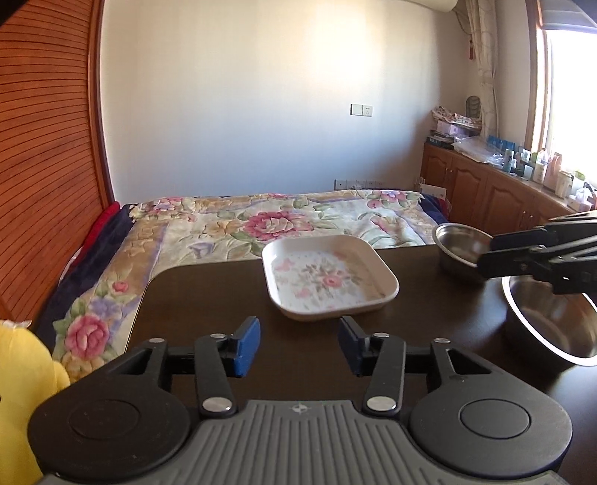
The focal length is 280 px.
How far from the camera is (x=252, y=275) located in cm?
33.9

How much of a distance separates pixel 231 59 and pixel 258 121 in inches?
19.76

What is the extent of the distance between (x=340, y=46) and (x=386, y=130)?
2.387 ft

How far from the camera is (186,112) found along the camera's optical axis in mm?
1582

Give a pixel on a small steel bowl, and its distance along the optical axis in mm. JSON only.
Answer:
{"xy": [457, 243], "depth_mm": 376}

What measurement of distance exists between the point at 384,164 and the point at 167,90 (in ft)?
5.60

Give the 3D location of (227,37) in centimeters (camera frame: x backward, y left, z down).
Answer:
(-135.7, 49.7, -147.1)

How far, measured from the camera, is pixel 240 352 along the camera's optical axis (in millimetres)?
104

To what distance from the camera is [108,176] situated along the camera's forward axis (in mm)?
880

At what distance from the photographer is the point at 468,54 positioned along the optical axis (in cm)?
153.6

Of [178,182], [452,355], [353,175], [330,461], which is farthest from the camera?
[353,175]

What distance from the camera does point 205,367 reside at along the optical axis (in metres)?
0.08

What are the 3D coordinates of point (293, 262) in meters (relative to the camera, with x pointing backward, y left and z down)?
(-0.356, 0.012, 0.004)

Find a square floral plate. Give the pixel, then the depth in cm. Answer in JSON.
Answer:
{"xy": [330, 278], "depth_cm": 33.2}

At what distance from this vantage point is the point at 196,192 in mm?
1896

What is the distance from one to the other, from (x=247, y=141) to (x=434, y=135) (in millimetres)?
1427

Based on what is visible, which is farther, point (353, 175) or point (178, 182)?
point (353, 175)

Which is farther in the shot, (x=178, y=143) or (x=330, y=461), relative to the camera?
(x=178, y=143)

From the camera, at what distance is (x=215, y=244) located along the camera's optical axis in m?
0.90

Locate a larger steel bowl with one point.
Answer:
(549, 321)
